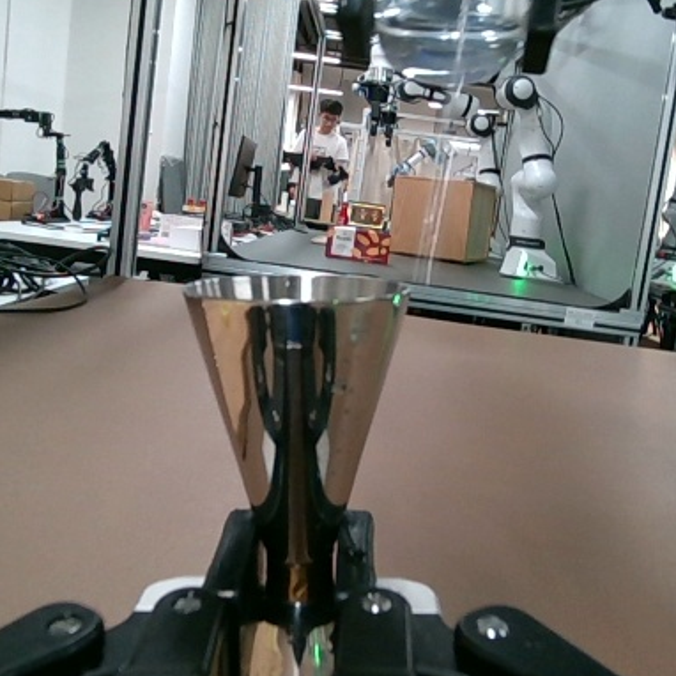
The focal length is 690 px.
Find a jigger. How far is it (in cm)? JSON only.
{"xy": [298, 347], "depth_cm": 11.9}
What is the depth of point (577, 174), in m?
2.557
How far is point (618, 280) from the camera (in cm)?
203.7
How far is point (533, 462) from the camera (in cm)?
55.8
